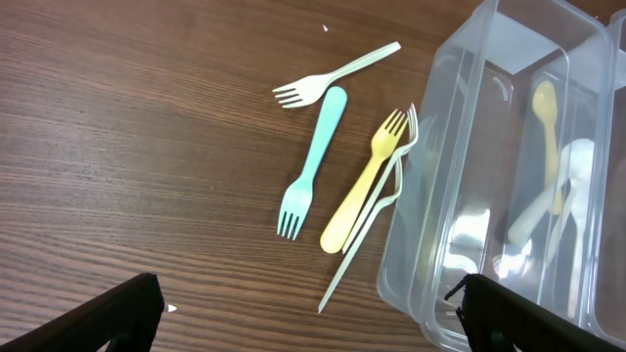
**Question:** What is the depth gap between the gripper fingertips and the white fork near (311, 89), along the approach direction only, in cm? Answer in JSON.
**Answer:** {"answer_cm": 25.0}

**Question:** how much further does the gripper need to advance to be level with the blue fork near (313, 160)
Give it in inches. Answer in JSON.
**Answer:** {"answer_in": 8.0}

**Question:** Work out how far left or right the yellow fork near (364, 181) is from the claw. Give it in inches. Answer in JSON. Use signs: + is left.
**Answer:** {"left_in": -2.0}

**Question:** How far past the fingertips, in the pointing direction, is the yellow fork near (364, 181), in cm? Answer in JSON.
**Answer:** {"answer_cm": 20.3}

